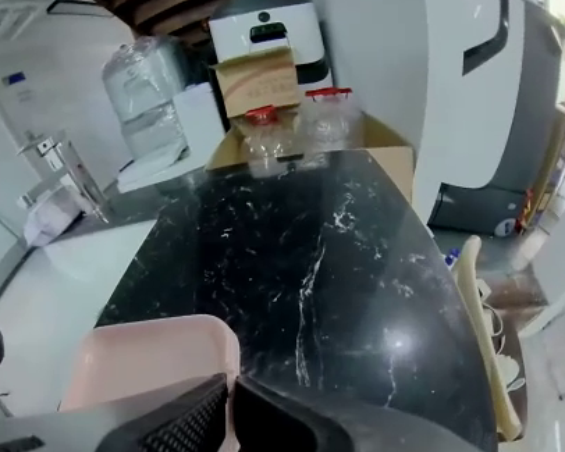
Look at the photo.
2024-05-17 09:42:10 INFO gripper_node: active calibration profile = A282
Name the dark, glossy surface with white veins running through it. A black marble-look tabletop.
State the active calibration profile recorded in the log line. A282
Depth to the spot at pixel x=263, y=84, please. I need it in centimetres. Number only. 80.4
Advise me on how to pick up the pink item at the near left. Grip it gently by its raised rim and keep it level as you lift.
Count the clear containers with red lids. There are two clear containers with red lids.
